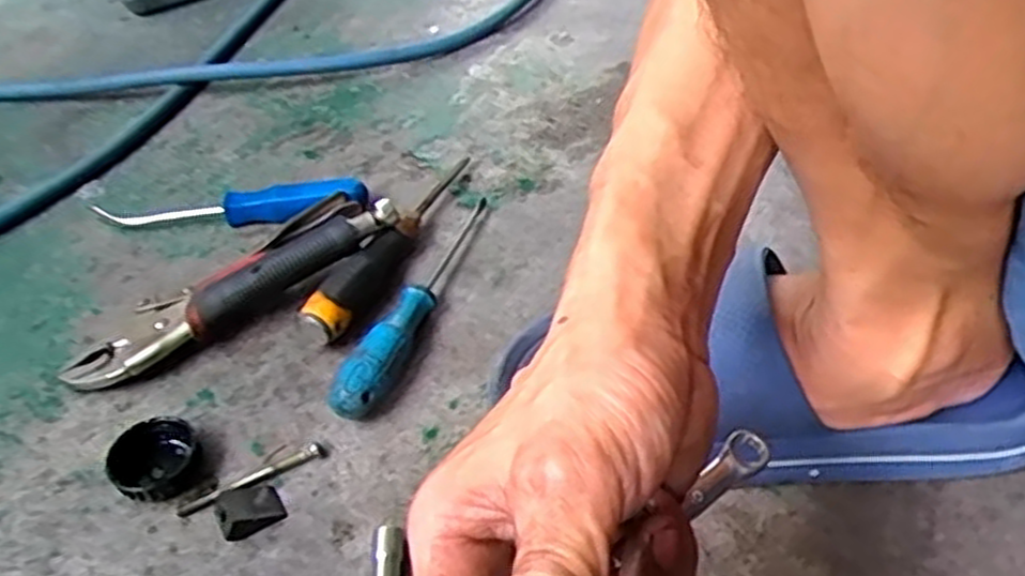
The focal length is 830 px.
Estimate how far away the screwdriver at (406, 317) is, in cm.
51.6
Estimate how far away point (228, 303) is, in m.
0.51
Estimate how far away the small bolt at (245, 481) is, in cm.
43.7
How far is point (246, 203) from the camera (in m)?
0.59
